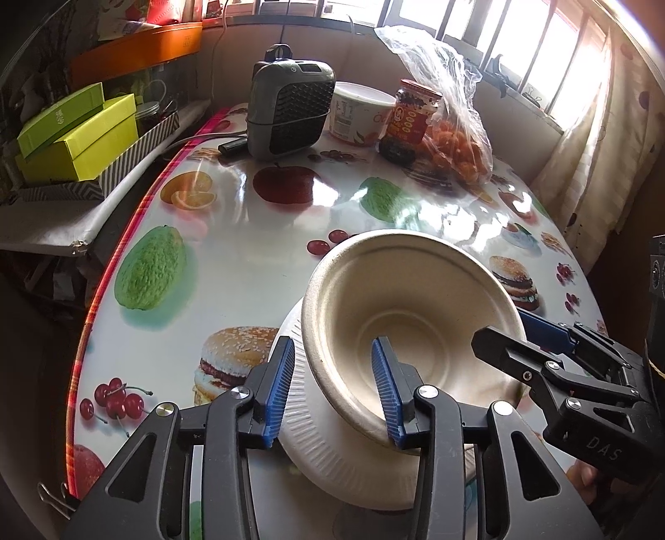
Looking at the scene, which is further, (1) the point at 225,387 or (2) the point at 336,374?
(1) the point at 225,387

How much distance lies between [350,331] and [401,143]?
1.048 ft

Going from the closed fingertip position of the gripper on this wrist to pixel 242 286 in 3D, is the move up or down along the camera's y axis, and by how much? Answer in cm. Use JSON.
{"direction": "up", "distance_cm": 2.8}

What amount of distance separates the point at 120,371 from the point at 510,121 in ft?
2.970

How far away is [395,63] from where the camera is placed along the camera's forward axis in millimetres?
418

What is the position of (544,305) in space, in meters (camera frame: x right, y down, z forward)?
(0.289, 0.037, 0.255)

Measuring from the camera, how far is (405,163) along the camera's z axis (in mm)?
370

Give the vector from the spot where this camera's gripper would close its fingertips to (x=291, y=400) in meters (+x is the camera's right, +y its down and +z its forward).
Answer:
(-0.022, 0.035, 0.003)

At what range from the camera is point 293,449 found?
0.115 m

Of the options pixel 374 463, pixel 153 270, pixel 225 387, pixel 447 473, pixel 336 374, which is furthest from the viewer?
pixel 153 270

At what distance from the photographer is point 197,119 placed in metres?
0.426

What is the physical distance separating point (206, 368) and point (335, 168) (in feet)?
0.923

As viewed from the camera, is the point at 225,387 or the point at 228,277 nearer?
the point at 225,387

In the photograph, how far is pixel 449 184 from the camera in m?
0.368

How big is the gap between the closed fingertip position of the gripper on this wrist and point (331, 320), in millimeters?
13

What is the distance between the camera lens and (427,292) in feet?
0.536

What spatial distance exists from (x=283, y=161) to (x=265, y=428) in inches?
12.48

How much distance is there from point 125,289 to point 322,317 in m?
0.182

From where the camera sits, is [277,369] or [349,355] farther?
[349,355]

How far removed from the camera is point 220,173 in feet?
0.899

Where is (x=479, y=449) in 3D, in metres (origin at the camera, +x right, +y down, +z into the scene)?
(0.050, 0.058, 0.061)

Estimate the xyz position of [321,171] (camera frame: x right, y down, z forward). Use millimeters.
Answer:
(-12, -139, 311)

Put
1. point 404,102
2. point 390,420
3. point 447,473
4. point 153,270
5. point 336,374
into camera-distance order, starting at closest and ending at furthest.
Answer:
point 447,473 < point 390,420 < point 336,374 < point 153,270 < point 404,102

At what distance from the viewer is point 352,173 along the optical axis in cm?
32.1

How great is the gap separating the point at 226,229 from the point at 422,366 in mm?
203

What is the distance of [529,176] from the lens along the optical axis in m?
0.611

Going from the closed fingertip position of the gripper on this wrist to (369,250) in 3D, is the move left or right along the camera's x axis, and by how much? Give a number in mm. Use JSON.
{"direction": "right", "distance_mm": 23}
